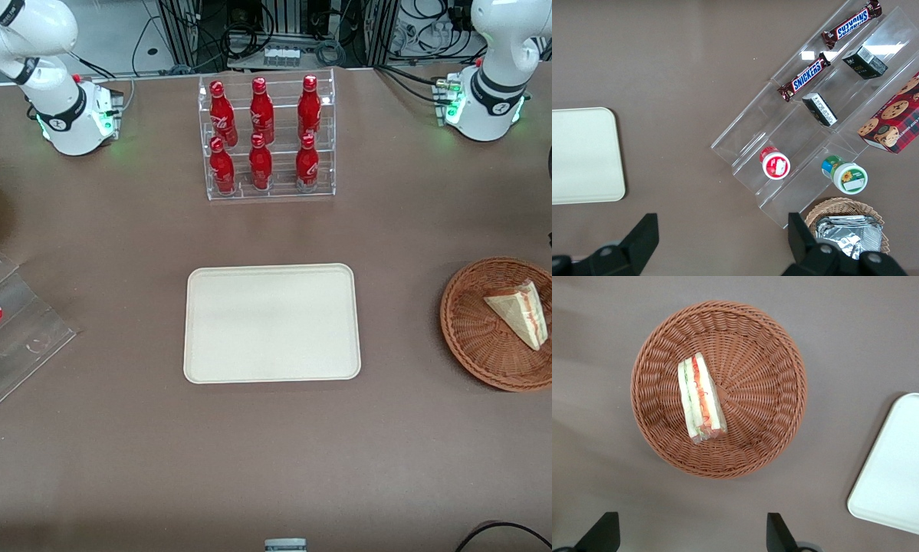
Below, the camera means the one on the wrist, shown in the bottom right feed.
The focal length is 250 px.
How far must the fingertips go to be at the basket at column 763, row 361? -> 13.6in
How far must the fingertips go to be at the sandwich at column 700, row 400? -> 9.4in
